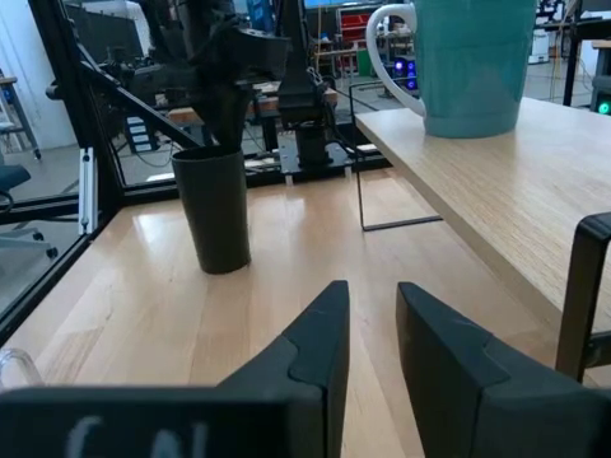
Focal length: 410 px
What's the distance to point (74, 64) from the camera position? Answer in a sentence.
Its depth is about 25.4 in.
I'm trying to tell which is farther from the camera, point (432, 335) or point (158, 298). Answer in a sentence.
The farther one is point (158, 298).
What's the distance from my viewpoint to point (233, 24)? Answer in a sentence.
I'd estimate 15.8 in.
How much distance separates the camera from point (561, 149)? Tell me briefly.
Depth: 10.3 in.
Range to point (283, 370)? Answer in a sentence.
The depth is 2.4 in.
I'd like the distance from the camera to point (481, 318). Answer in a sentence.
It's roughly 13.5 in from the lens.
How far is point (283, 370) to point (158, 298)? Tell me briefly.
roughly 16.2 in
